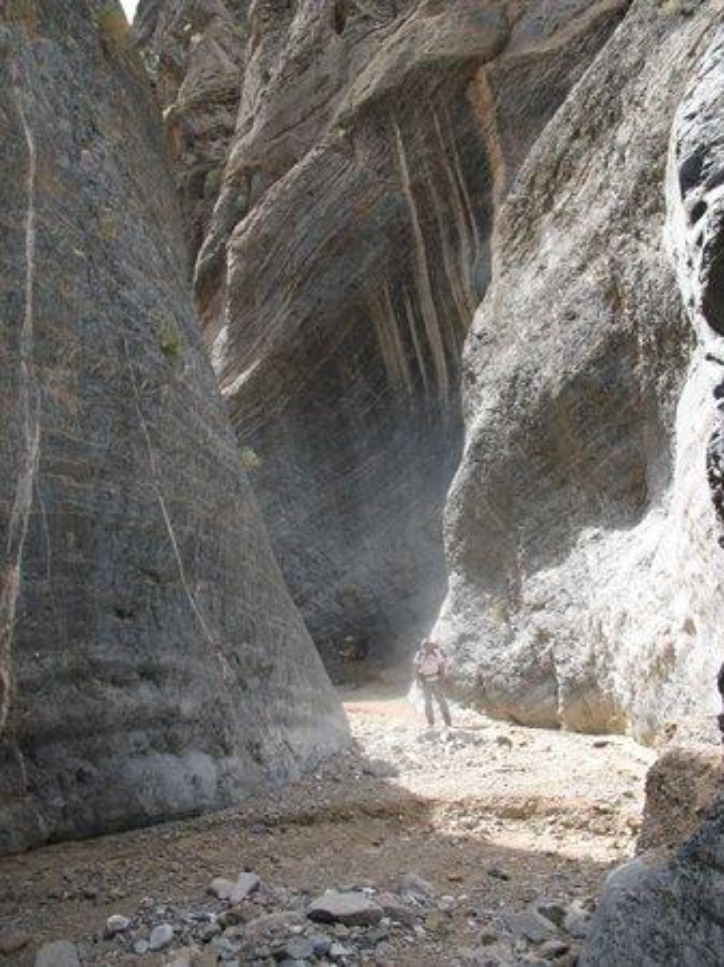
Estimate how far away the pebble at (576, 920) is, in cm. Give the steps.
Endpoints: (576, 907), (576, 938)
Real span ≈ 14.6 cm
Span in the image = 938 − 907 = 31 px
Focal length ≈ 890 px
Depth = focal length × real span ÷ span in the image = 890 × 14.6 ÷ 31 = 419.2 cm
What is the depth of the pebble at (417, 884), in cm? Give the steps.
Endpoints: (397, 881), (433, 890)
Real span ≈ 21.1 cm
Span in the image = √((433 − 397)² + (890 − 881)²) = 37 px
Depth = focal length × real span ÷ span in the image = 890 × 21.1 ÷ 37 = 507.5 cm
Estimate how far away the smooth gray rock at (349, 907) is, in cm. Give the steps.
Endpoints: (307, 908), (383, 911)
Real span ≈ 38.2 cm
Span in the image = √((383 − 307)² + (911 − 908)²) = 76 px
Depth = focal length × real span ÷ span in the image = 890 × 38.2 ÷ 76 = 447.3 cm
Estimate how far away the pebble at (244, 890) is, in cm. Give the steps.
Endpoints: (253, 872), (232, 904)
Real span ≈ 21.9 cm
Span in the image = √((253 − 232)² + (904 − 872)²) = 38 px
Depth = focal length × real span ÷ span in the image = 890 × 21.9 ÷ 38 = 512.9 cm
